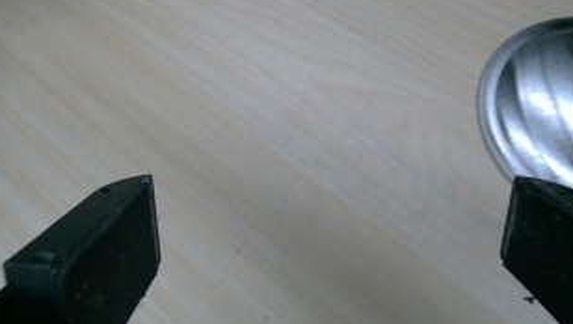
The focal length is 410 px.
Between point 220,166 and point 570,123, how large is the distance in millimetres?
212

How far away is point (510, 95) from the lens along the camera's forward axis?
0.247 m

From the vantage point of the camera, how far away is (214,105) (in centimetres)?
26.7

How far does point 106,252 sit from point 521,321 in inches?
8.49

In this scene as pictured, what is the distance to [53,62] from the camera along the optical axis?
0.291 metres

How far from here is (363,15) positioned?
287mm

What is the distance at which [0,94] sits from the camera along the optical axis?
0.284 m

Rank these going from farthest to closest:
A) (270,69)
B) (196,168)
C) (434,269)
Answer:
(270,69) > (196,168) > (434,269)

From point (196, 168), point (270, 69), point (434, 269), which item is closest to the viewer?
point (434, 269)

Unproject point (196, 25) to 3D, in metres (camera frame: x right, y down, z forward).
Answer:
(-0.065, -0.099, 0.294)

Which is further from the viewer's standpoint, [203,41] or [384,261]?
[203,41]

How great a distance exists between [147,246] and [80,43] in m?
0.260

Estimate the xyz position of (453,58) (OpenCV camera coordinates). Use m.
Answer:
(0.111, -0.069, 0.268)

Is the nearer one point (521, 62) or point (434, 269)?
point (434, 269)

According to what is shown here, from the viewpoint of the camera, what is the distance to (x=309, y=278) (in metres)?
0.222

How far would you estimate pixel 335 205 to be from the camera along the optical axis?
236 millimetres

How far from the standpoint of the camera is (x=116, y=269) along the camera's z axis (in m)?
0.075

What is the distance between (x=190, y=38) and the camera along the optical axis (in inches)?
11.42

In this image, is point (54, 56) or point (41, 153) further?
point (54, 56)

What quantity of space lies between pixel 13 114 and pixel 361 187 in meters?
0.238

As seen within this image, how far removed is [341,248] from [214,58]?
15.5 centimetres

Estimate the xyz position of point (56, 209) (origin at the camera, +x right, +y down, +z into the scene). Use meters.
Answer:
(-0.140, 0.029, 0.248)

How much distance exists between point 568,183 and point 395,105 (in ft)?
0.355
